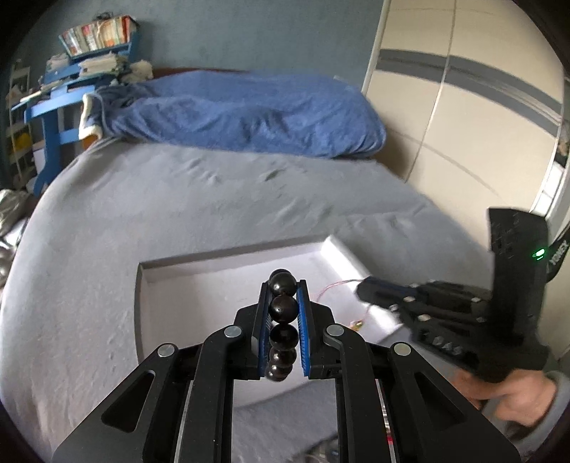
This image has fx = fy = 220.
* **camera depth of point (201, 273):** 0.282 m
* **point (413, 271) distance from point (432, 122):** 1.319 m
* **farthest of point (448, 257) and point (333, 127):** point (333, 127)
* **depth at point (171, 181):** 0.477 m
